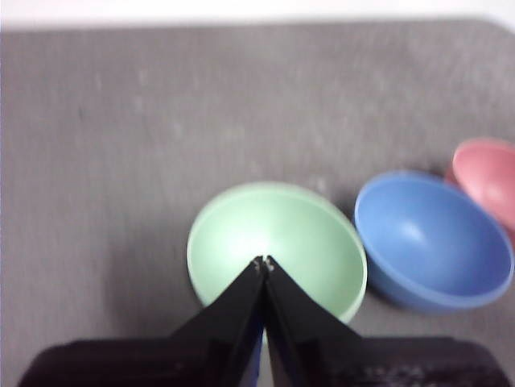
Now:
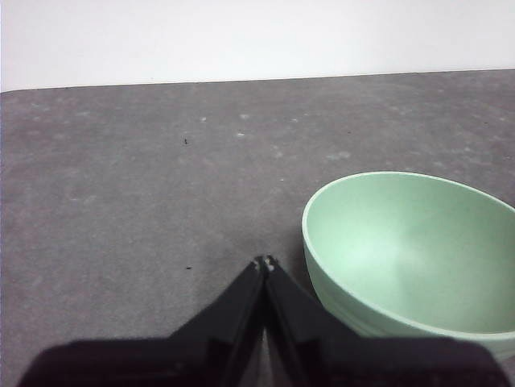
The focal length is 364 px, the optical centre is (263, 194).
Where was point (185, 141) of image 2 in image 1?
[80, 113]
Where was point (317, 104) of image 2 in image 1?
[219, 63]
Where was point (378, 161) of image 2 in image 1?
[269, 139]
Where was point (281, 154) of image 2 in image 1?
[181, 132]
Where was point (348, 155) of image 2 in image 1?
[244, 131]
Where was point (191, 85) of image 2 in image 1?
[83, 29]
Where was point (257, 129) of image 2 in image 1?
[157, 97]
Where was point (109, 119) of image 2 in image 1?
out of view
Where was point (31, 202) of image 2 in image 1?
out of view
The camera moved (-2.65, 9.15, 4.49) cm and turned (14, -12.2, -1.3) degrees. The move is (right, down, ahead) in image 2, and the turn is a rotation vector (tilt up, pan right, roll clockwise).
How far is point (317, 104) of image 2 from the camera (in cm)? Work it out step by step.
Match in image 1: (219, 63)
Lens distortion: small
With the camera's turn undone = (219, 63) rotated by (-14, 12.2, 1.3) degrees = (299, 157)
Parallax in y = 157 − 104 = 53 px
Pixels from centre = 157 − 194 = -37 px
Depth = (focal length × move down − pixels from centre × move ahead) / parallax = (364 × 9.15 − (-37) × 4.49) / 53 = (3330.6 − (-166.13)) / 53 = 3496.73 / 53 = 66.0 cm
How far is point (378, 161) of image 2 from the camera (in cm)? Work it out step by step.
Match in image 1: (269, 139)
Lens distortion: small
With the camera's turn undone = (269, 139) rotated by (-14, 12.2, 1.3) degrees = (348, 230)
Parallax in y = 230 − 161 = 69 px
Pixels from centre = 230 − 194 = 36 px
Depth = (focal length × move down − pixels from centre × move ahead) / parallax = (364 × 9.15 − 36 × 4.49) / 69 = (3330.6 − 161.64) / 69 = 3168.96 / 69 = 45.9 cm
